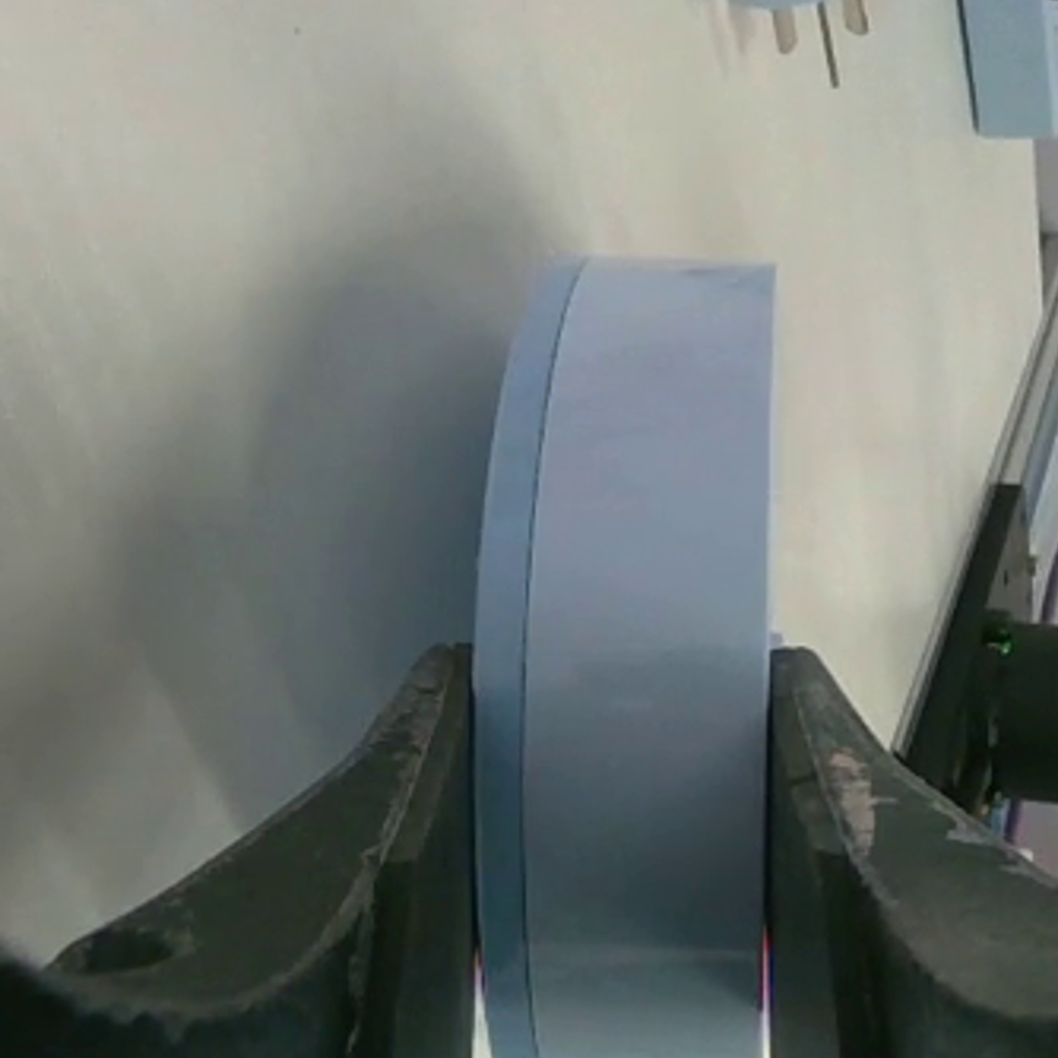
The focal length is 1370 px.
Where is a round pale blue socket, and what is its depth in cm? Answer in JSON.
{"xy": [628, 479], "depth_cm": 12.9}
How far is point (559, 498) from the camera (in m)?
0.129
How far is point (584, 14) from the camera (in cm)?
21.5
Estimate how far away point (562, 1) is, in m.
0.208
